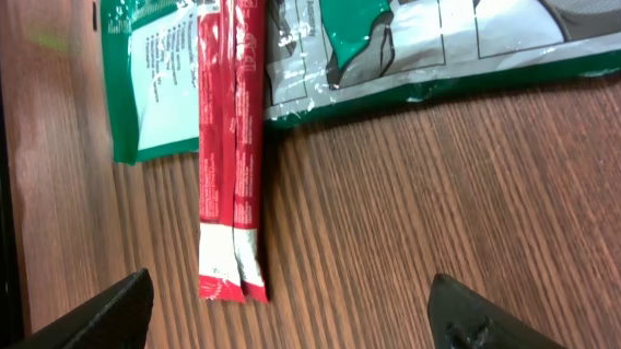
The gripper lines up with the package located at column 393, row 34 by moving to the right.
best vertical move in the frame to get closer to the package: up
